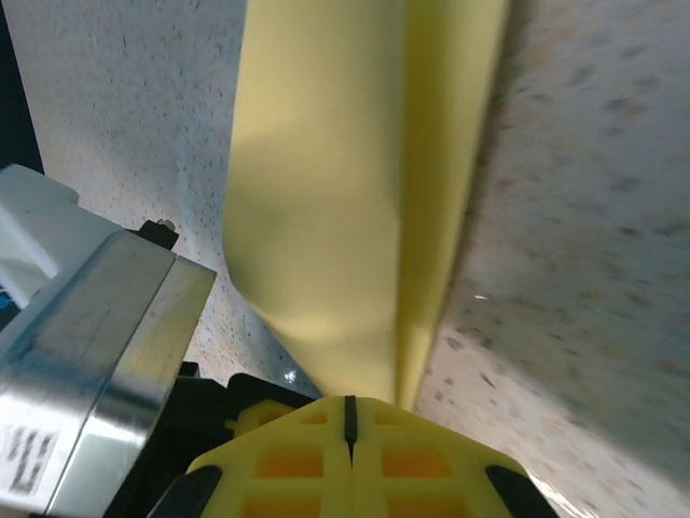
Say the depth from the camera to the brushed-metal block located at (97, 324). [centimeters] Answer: Approximately 7.0 centimeters
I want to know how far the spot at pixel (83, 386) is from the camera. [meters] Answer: Approximately 0.064 meters
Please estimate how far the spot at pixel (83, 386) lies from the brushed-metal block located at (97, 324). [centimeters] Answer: Approximately 1.1 centimeters
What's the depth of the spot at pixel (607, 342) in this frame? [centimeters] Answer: Approximately 8.1 centimeters
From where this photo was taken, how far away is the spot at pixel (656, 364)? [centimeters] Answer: Approximately 7.5 centimeters
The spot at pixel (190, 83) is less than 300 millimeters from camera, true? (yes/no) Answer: Yes
